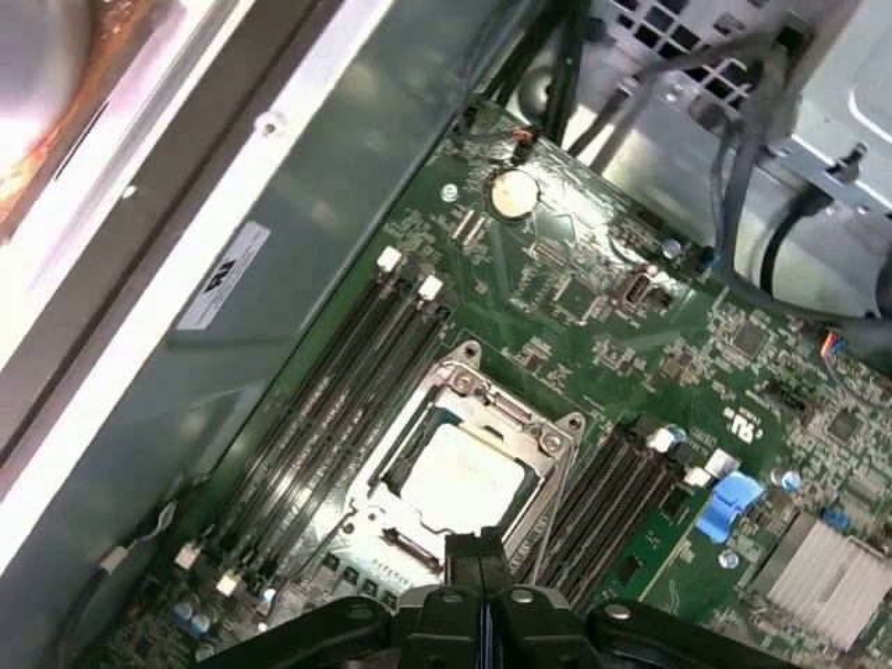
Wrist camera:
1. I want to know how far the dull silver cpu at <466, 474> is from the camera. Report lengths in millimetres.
Somewhere near 233 millimetres.
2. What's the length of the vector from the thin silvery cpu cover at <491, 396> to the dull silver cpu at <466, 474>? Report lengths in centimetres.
Approximately 3 centimetres.
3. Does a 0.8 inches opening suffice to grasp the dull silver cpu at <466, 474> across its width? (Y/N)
N
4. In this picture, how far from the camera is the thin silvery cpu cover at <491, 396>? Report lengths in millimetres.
236 millimetres, roughly.
